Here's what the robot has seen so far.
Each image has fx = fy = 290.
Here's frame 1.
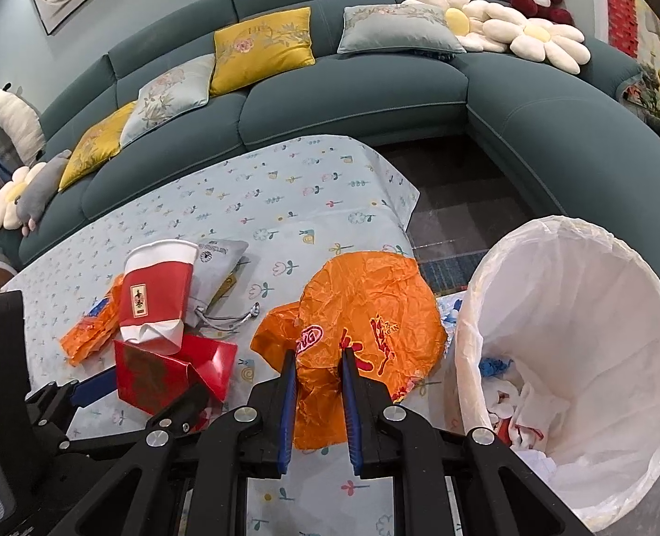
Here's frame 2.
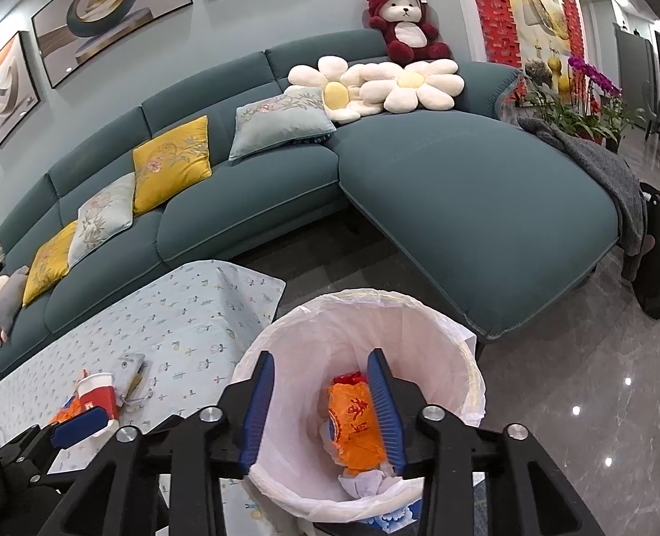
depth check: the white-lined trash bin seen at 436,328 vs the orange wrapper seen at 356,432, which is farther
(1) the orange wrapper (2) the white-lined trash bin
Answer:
(1)
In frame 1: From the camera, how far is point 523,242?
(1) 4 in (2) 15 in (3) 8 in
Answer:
(3)
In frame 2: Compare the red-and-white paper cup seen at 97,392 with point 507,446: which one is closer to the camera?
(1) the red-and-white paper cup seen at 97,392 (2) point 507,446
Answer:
(2)
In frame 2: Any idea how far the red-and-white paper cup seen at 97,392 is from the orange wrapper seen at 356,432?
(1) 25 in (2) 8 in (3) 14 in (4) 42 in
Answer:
(3)
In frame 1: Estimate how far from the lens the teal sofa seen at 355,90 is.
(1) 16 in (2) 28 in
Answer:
(2)
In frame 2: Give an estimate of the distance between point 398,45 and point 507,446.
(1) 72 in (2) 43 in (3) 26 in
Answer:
(1)
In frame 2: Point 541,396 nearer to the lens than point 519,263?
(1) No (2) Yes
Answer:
(1)
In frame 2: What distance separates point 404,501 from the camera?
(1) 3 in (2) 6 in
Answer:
(2)
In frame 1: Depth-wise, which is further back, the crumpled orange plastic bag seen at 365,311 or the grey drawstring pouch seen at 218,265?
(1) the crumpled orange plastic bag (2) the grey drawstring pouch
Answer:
(2)
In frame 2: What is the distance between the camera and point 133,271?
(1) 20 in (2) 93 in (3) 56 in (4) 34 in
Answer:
(4)
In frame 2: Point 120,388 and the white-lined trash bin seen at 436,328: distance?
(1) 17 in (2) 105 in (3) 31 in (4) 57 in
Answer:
(1)
